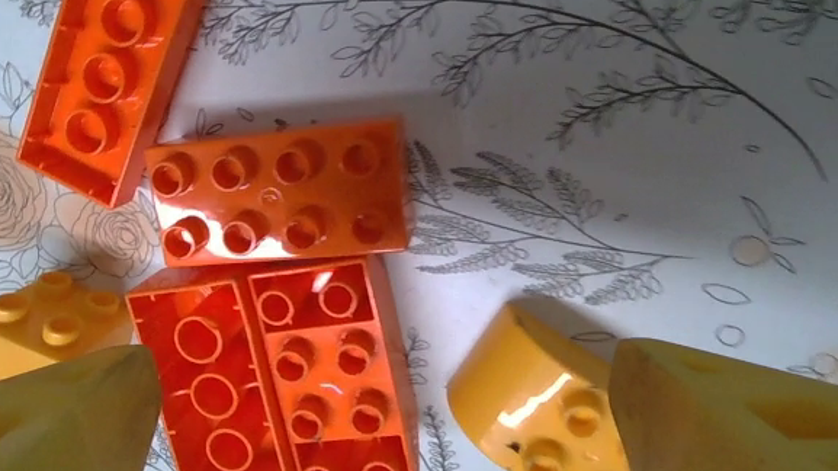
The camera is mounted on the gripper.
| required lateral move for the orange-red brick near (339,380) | left |
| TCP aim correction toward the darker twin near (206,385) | 4.6 centimetres left / 4.7 centimetres down |
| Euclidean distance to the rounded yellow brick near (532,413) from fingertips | 6.3 centimetres |
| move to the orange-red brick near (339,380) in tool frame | 1.1 centimetres left / 4.0 centimetres down / 3.5 centimetres forward |
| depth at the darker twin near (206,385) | 14.9 centimetres |
